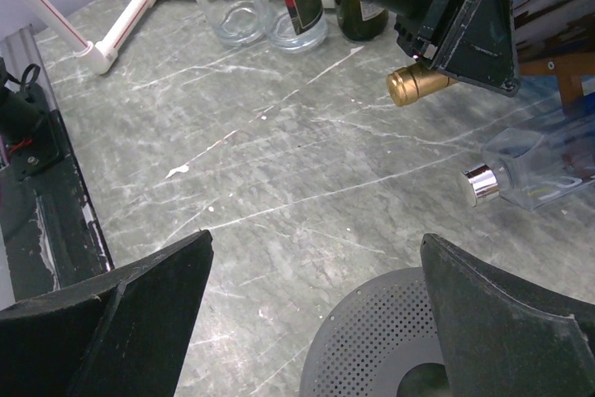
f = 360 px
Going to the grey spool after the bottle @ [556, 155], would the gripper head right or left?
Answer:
Left.
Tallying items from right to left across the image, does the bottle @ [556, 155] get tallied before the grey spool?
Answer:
Yes.
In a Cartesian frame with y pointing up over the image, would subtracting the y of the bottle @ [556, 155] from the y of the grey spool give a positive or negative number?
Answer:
Negative.
